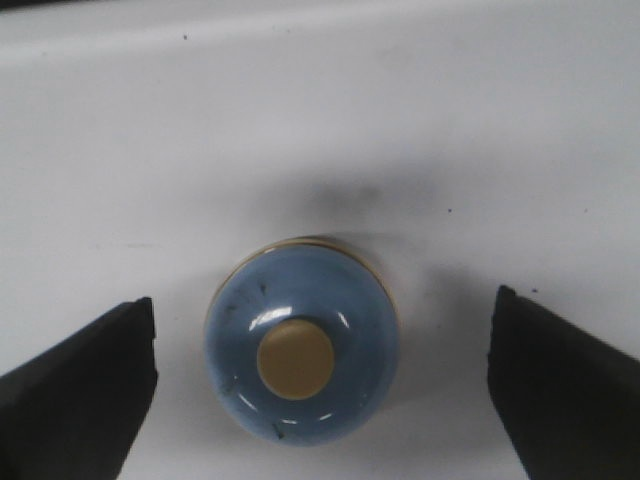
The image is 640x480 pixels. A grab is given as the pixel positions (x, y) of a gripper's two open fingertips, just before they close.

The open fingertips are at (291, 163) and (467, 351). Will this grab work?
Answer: No

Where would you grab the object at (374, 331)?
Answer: [[182, 316], [430, 358]]

